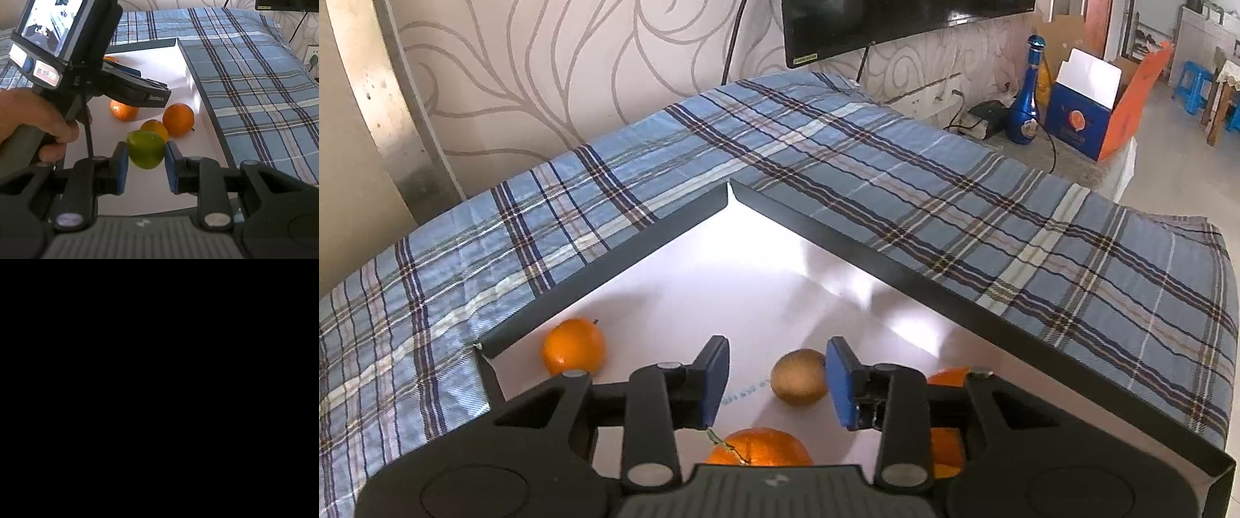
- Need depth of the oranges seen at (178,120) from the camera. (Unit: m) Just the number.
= 0.30
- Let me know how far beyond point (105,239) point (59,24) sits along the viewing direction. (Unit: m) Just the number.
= 0.11
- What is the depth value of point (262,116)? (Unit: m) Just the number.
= 0.34
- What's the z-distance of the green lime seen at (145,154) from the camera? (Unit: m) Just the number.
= 0.14
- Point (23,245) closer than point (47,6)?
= yes
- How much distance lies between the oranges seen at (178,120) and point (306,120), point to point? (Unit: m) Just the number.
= 0.19
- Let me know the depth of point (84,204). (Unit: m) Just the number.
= 0.07
